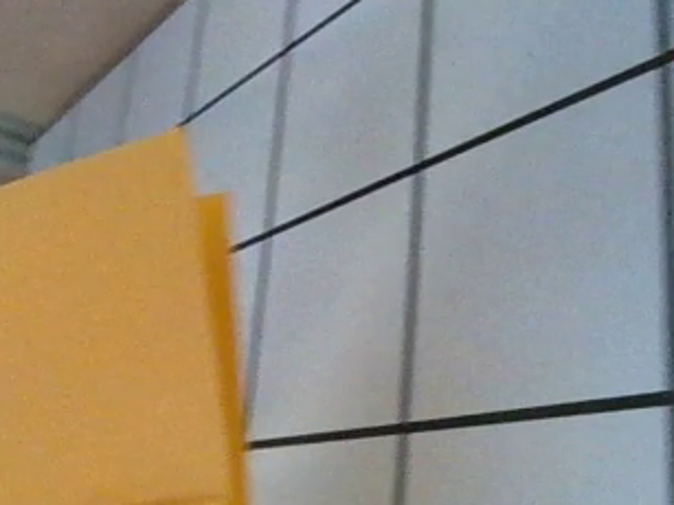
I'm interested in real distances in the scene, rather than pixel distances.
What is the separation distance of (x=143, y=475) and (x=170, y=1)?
0.47 metres

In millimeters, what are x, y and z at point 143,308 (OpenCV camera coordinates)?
(-49, 14, 218)

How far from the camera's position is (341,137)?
1.261 feet

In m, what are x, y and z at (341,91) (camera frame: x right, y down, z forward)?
(0.001, -0.071, 0.395)

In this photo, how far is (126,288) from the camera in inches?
8.71

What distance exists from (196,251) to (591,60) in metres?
0.14

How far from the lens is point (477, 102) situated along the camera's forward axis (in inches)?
12.65

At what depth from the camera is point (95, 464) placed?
0.21m

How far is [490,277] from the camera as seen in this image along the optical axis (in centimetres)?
29.0

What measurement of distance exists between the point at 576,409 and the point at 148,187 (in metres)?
0.13

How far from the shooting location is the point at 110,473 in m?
0.20

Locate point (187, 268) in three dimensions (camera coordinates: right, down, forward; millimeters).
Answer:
(-38, 4, 219)

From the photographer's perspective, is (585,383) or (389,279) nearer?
(585,383)

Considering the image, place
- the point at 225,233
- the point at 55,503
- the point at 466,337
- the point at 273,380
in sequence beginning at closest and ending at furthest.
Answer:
the point at 55,503 < the point at 225,233 < the point at 466,337 < the point at 273,380

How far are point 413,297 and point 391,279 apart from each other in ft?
0.05

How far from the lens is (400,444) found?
298mm

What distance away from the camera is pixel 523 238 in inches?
11.18

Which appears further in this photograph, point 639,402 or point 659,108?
point 659,108

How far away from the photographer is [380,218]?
34.5 centimetres

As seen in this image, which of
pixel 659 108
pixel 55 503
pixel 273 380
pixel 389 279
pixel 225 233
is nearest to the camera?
pixel 55 503

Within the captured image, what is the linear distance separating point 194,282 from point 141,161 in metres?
0.04

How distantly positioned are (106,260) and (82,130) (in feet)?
1.56

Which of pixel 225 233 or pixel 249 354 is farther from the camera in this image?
pixel 249 354
